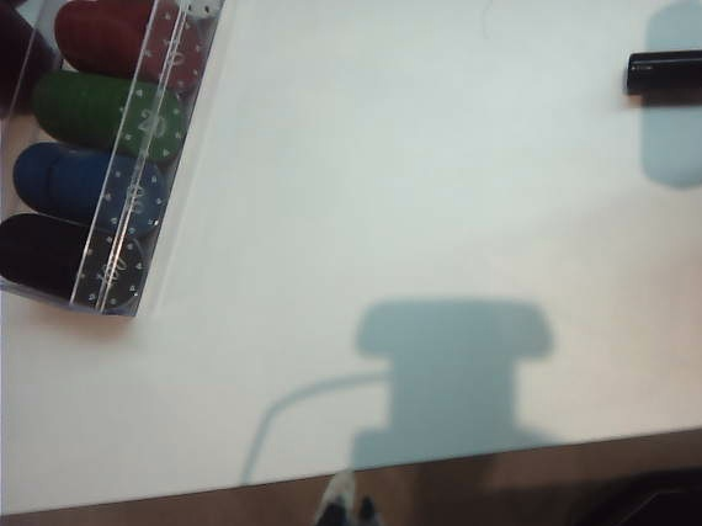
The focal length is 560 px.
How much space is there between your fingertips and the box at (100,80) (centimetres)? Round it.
28
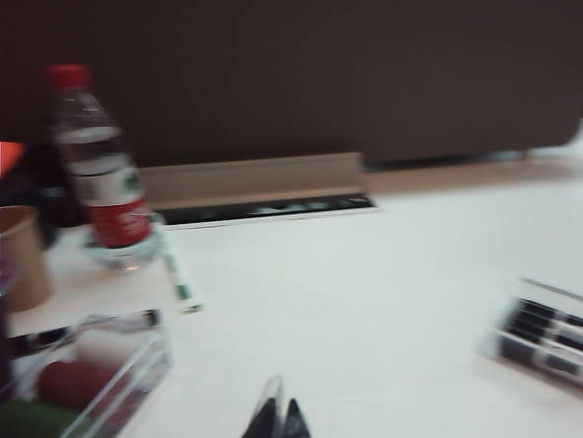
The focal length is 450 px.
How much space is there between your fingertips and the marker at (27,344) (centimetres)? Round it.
41
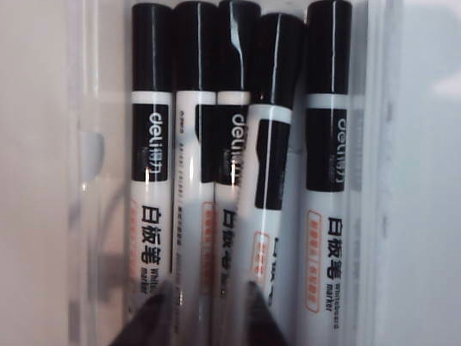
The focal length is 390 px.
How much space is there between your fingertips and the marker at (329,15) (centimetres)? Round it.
9
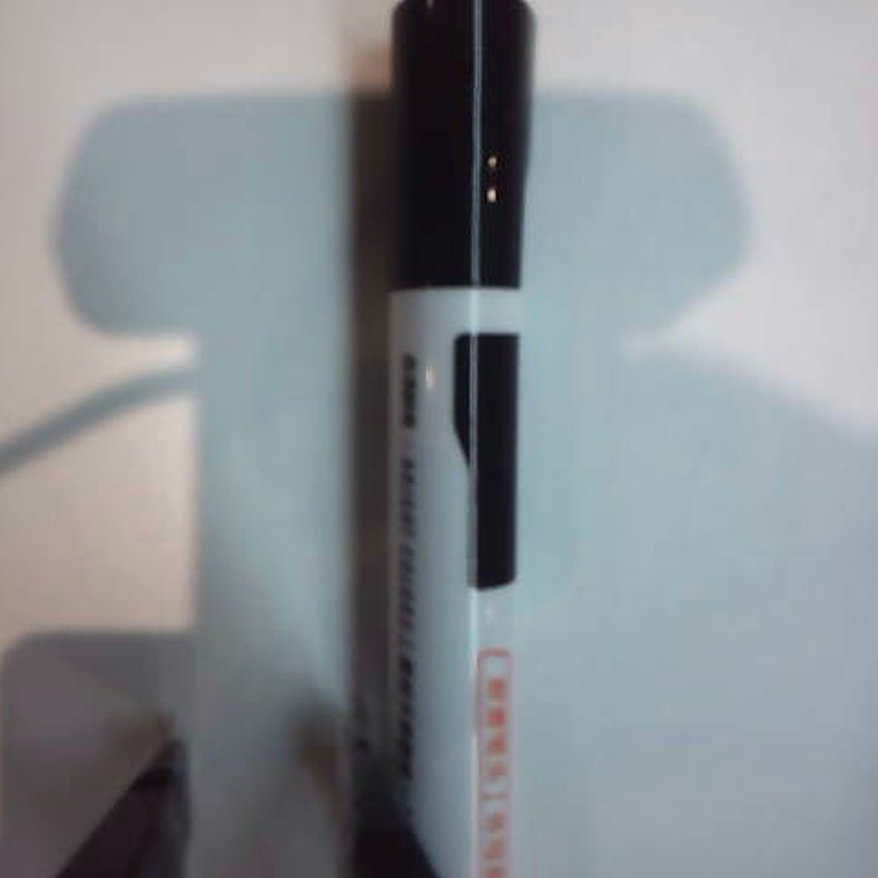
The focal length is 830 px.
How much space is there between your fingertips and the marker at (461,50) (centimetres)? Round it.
8
